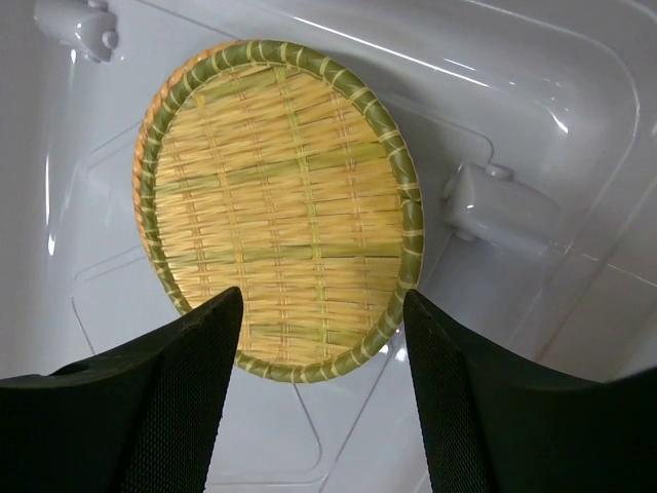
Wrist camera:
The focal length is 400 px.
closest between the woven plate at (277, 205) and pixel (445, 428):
pixel (445, 428)
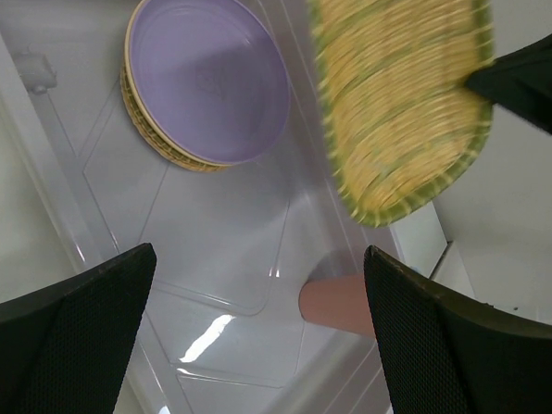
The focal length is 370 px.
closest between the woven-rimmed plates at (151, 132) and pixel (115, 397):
pixel (115, 397)
